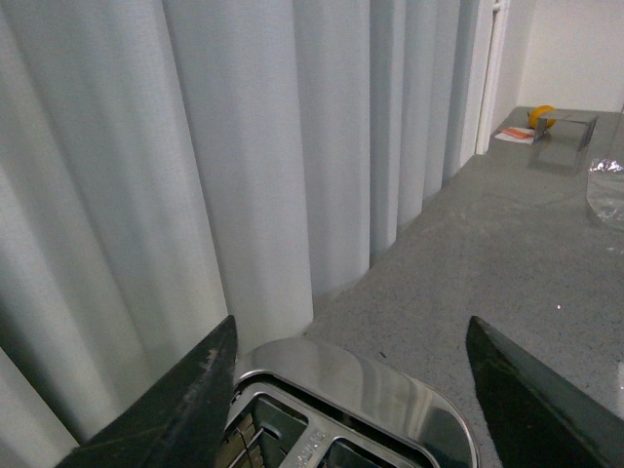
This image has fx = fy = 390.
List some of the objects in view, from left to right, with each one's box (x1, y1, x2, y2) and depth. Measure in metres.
1. grey curtain: [0, 0, 477, 467]; 0.299 m
2. orange and white packet: [494, 127, 534, 144]; 1.073 m
3. yellow tape roll: [528, 105, 556, 129]; 1.070 m
4. metal stand: [533, 110, 599, 153]; 1.005 m

